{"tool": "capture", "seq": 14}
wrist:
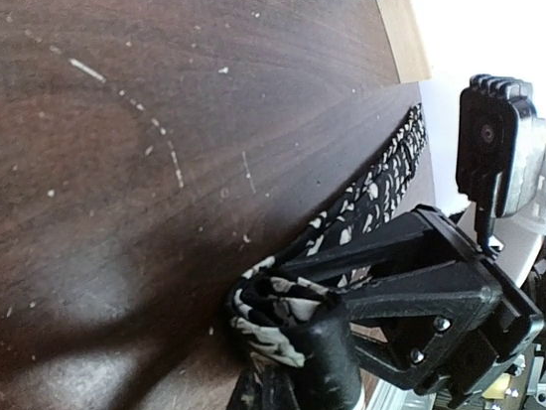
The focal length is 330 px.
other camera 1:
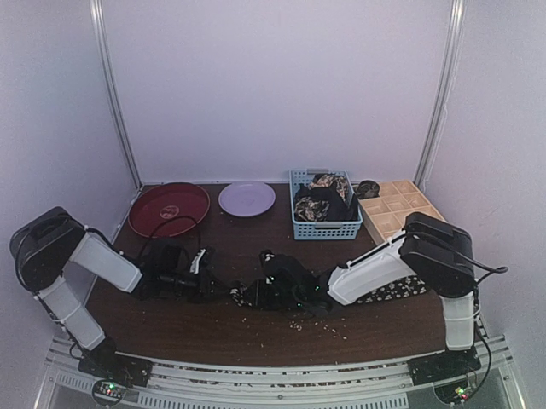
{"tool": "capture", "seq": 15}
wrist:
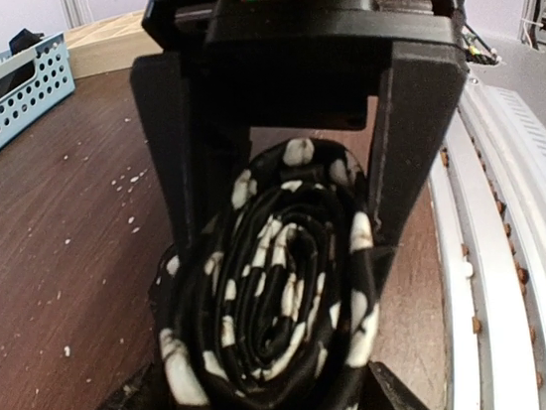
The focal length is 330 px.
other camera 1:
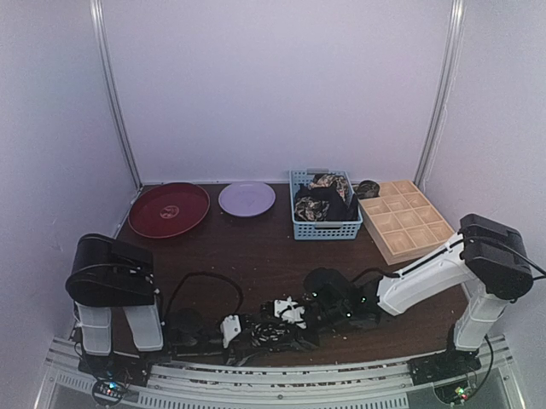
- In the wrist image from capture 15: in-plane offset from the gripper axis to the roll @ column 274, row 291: 0 centimeters to the right / 3 centimeters up
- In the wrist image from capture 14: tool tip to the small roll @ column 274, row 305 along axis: 2 centimeters
